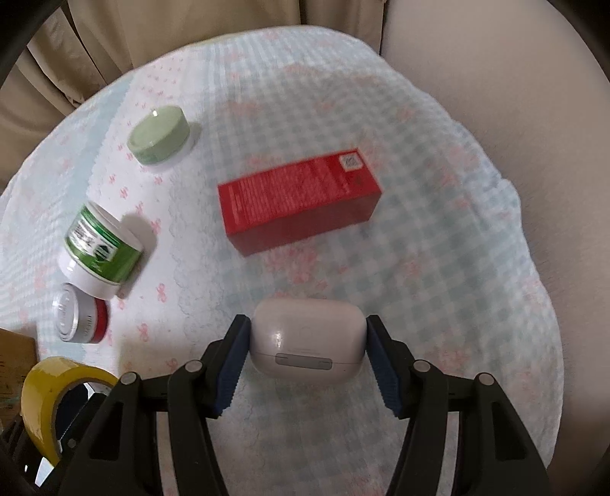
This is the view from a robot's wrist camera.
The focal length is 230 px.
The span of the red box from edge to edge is 5.4 centimetres.
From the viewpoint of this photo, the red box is 14.1 centimetres away.
